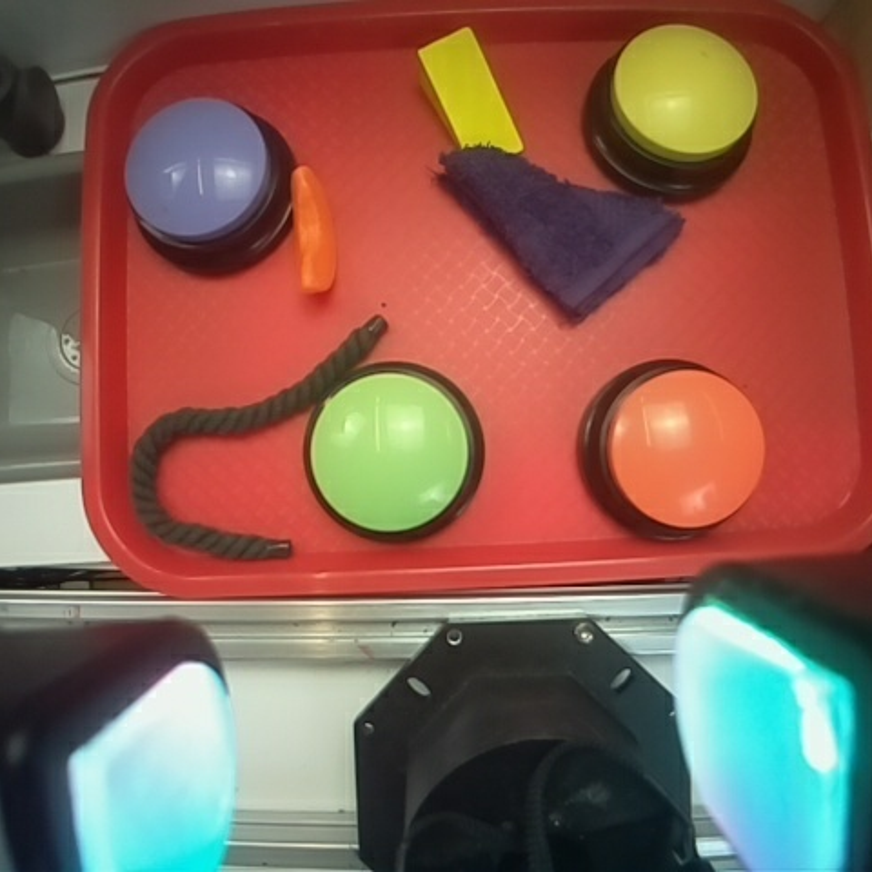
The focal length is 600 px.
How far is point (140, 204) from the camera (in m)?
0.282
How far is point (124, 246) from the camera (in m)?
0.309
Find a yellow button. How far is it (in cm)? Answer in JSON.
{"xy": [683, 95], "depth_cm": 27.6}
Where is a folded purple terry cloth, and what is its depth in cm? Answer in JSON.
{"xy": [567, 229], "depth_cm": 28.6}
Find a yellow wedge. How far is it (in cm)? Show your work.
Pixel: (467, 91)
Endpoints: (439, 38), (489, 145)
Size in the image = √((489 - 439)² + (145 - 38)²) = 118 px
Actual size ≈ 6.0 cm
Depth = focal length × actual size / size in the image = 600 × 6.0 / 118 = 30.5 cm
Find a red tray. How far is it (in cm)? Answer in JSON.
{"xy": [818, 273], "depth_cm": 30.8}
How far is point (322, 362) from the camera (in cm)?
29.9
